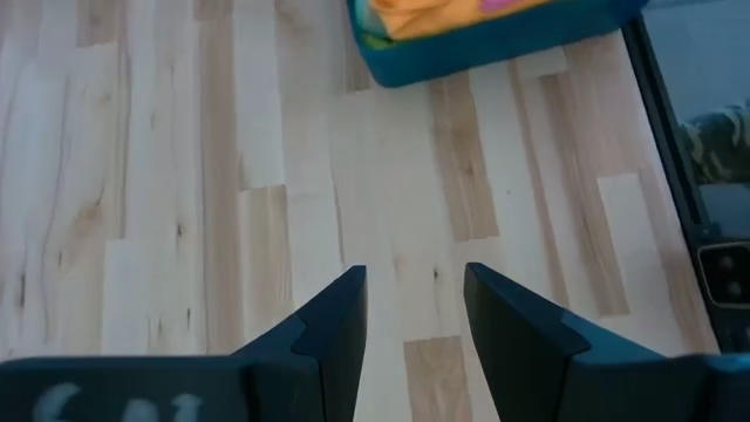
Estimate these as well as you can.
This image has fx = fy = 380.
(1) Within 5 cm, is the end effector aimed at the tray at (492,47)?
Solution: Nope
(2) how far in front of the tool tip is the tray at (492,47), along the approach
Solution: 25.8 cm
